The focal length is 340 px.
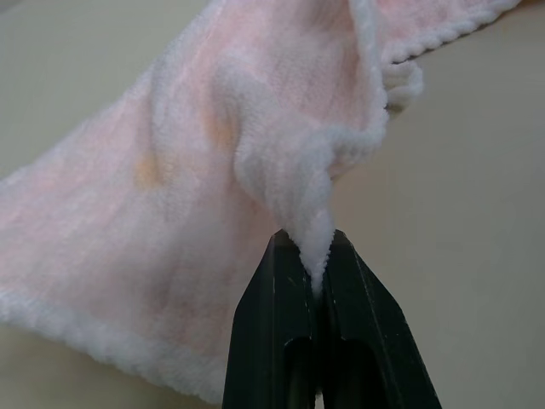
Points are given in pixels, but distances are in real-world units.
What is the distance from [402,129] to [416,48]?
0.05m

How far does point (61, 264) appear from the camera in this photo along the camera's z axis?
13.0 centimetres

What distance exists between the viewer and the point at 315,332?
0.06 metres

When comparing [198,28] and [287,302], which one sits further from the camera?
[198,28]

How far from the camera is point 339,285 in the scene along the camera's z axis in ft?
0.21

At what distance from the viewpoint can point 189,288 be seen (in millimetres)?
111

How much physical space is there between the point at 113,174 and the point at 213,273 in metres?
0.08

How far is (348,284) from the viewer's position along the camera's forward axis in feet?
0.21

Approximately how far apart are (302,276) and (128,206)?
100mm

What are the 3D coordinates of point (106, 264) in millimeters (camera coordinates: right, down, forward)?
(-62, 22, 126)

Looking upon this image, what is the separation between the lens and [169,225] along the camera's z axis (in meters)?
0.13

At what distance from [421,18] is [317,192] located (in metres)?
0.15

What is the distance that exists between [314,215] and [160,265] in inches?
2.81

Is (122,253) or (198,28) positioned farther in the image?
(198,28)

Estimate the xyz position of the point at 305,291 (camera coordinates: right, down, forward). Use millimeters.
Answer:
(6, 16, 64)

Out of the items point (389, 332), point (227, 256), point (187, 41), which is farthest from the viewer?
point (187, 41)

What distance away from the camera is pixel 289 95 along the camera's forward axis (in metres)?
0.14

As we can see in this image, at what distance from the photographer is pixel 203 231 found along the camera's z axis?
122 mm

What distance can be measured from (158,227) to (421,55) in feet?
0.50

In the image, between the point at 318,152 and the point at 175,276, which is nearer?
the point at 318,152

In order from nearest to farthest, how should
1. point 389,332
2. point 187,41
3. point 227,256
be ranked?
point 389,332
point 227,256
point 187,41

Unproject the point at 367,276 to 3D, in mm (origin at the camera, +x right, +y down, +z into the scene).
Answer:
(19, 14, 68)

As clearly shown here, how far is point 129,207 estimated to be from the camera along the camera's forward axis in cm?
13.9
